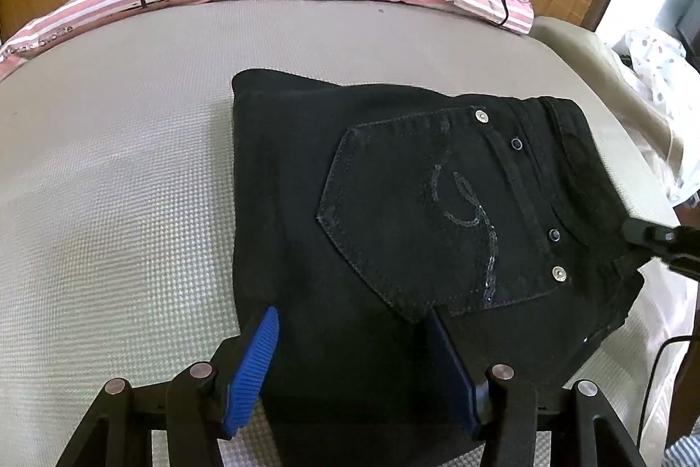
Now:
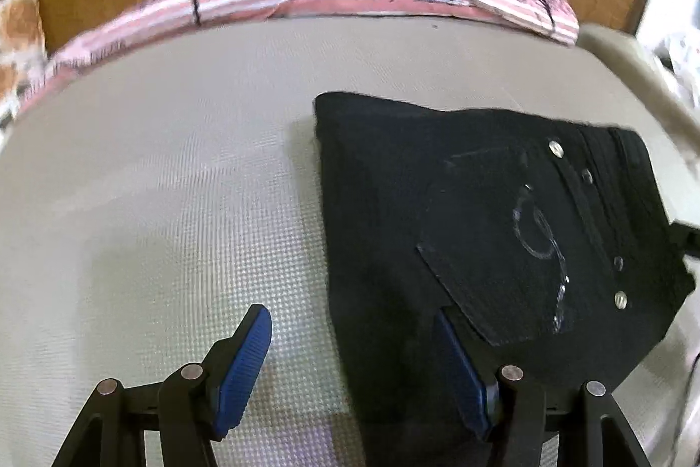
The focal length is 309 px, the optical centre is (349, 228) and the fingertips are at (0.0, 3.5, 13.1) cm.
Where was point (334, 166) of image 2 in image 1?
[242, 140]
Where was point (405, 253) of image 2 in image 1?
[307, 225]
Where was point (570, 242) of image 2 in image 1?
[500, 211]
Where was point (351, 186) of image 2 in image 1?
[257, 161]
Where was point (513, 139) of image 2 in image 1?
[435, 108]
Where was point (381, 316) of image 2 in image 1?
[285, 295]
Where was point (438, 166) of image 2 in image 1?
[345, 135]
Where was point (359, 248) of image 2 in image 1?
[262, 223]
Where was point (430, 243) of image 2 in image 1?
[332, 213]
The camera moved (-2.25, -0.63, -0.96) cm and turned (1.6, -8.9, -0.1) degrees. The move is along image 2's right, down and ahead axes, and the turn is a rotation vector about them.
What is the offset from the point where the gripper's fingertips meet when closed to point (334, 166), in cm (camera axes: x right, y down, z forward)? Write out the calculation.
In image 1: (242, 140)
Lens distortion: too large to triangulate
Depth by eye ≈ 17.4 cm
Right of the camera = (x − centre x) × depth ÷ focal length = (334 − 349) × 17.4 ÷ 309 = -0.8 cm
Down from the camera = (y − centre y) × depth ÷ focal length = (166 − 228) × 17.4 ÷ 309 = -3.5 cm
From the fingertips = (right, down, depth) − fingertips = (-0.8, -3.5, 17.4) − (0.0, 3.5, 13.1) = (-0.8, -7.0, 4.3) cm
Between the fingers? no
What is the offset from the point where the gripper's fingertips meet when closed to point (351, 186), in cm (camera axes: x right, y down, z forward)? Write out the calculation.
In image 1: (257, 161)
Lens distortion: too large to triangulate
Depth by eye ≈ 16.8 cm
Right of the camera = (x − centre x) × depth ÷ focal length = (351 − 349) × 16.8 ÷ 309 = 0.1 cm
Down from the camera = (y − centre y) × depth ÷ focal length = (186 − 228) × 16.8 ÷ 309 = -2.3 cm
From the fingertips = (right, down, depth) − fingertips = (0.1, -2.3, 16.8) − (0.0, 3.5, 13.1) = (0.1, -5.8, 3.7) cm
Between the fingers? no
